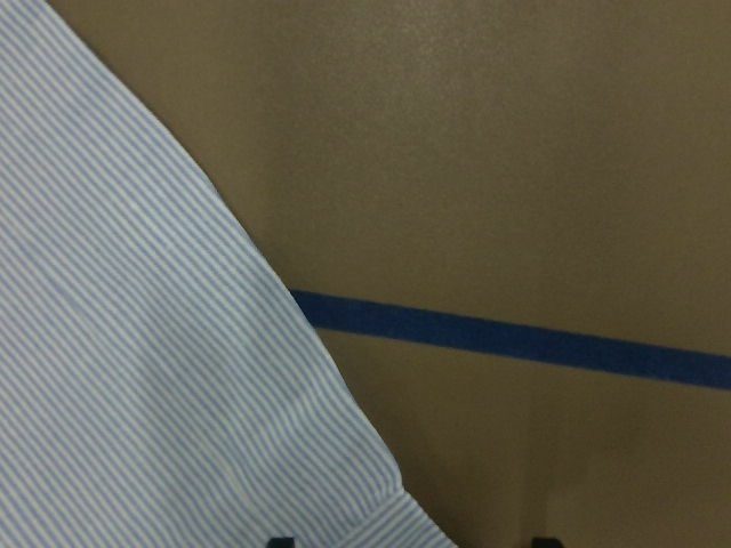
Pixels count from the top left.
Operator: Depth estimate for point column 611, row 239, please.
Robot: roughly 15.5 cm
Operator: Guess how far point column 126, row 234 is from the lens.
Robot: roughly 15.0 cm
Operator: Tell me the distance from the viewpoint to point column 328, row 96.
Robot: roughly 15.4 cm
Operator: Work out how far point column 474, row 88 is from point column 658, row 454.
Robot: roughly 12.1 cm
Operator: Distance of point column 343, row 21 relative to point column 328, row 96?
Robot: roughly 2.3 cm
